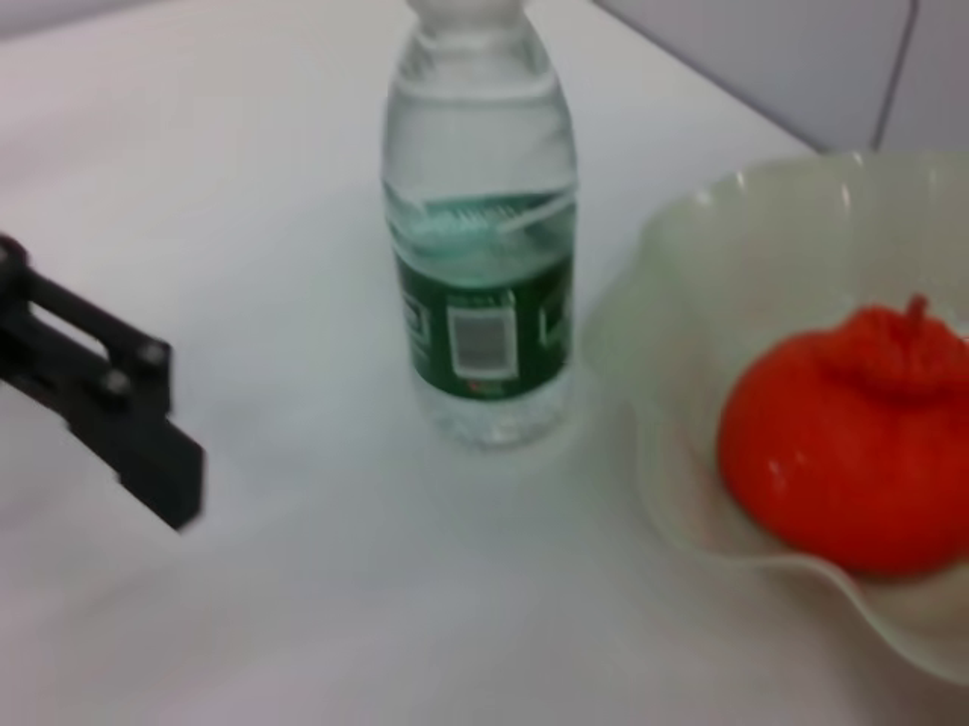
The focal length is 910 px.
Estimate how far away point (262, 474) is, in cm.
33.3
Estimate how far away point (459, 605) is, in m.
0.291
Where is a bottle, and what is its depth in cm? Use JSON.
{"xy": [479, 144], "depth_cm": 25.2}
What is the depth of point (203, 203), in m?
0.459
